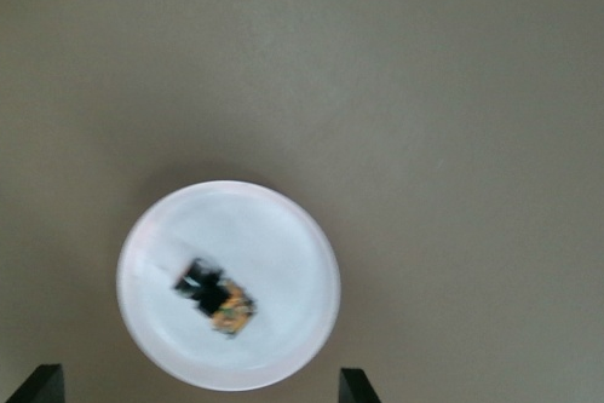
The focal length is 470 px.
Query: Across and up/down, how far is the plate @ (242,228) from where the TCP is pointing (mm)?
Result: Right: 18 mm and up: 16 mm
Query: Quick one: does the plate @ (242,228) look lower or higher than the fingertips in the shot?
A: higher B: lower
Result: A
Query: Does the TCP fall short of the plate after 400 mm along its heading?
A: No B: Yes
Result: A
